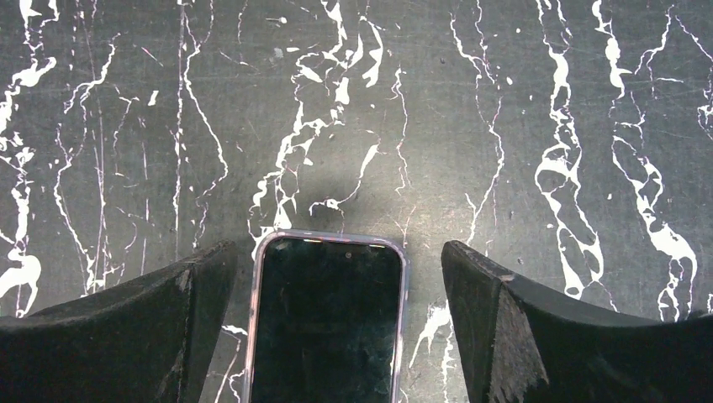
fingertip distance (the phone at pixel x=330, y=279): 4 centimeters
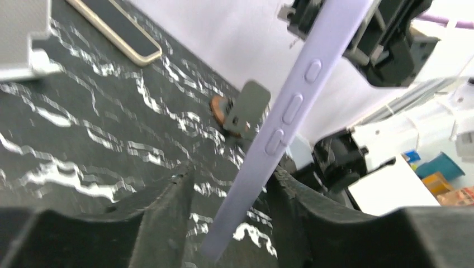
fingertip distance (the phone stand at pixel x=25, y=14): 20 centimeters
